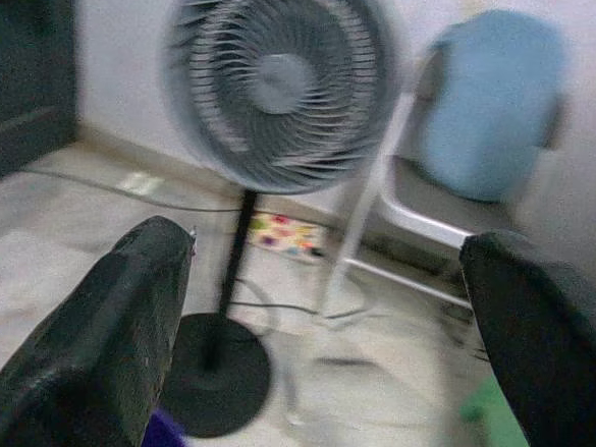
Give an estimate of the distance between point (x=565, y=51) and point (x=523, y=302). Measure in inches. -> roughly 45.6 in
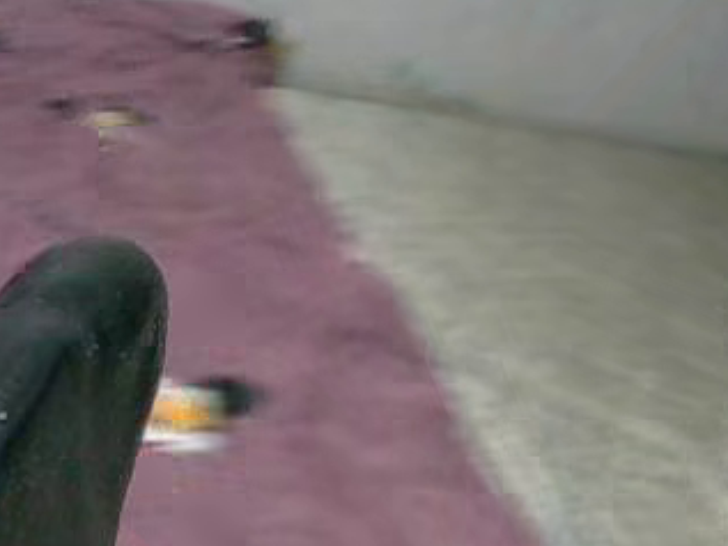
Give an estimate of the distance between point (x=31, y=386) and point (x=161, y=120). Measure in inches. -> roughly 41.9 in
